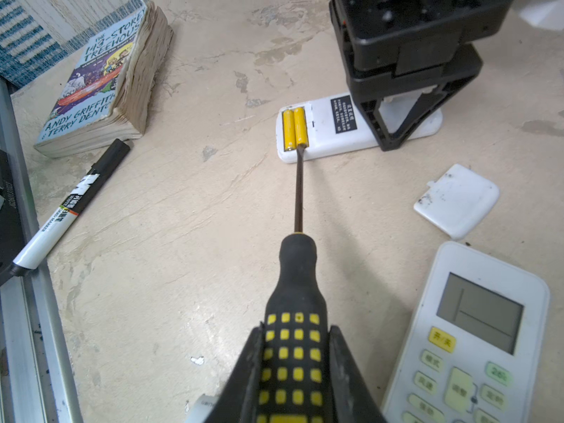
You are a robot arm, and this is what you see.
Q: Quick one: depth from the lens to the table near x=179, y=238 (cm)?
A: 20.9 centimetres.
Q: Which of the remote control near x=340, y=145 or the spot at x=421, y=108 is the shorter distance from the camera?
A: The spot at x=421, y=108.
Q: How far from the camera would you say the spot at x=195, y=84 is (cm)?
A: 29.4 centimetres.
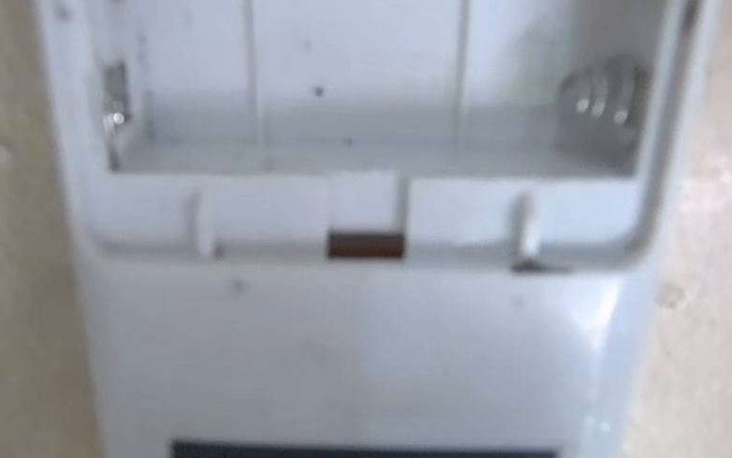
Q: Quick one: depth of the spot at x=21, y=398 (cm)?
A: 7.5 centimetres.
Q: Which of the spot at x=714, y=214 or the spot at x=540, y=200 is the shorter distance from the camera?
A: The spot at x=540, y=200.
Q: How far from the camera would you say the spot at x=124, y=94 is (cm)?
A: 5.7 centimetres.
